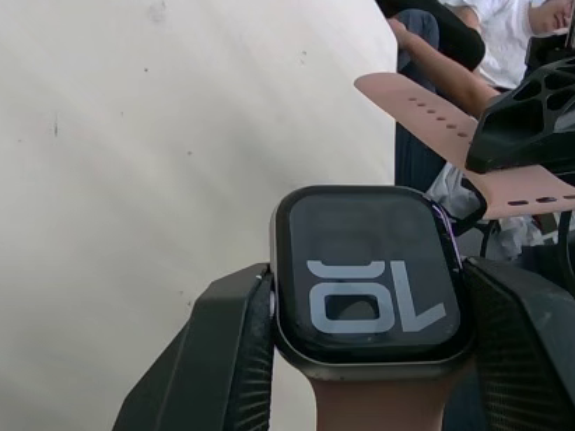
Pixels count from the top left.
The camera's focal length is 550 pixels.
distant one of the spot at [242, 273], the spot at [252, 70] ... the spot at [252, 70]
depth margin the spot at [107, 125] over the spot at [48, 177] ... 3 centimetres
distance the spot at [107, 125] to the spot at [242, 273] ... 12 centimetres
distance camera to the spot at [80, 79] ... 20 centimetres
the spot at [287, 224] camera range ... 11 centimetres
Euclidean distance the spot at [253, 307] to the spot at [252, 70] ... 24 centimetres
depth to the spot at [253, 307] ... 9 centimetres
